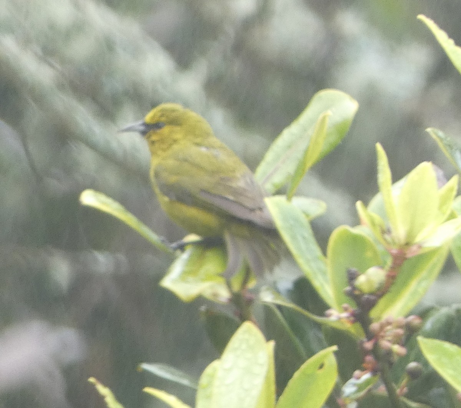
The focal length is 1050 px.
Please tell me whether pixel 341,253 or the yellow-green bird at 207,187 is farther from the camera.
the yellow-green bird at 207,187

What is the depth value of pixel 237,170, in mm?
525 mm

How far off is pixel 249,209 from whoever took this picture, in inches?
18.8 in

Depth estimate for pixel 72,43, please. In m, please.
0.690 m

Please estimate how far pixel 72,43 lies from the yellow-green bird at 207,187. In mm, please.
217 mm

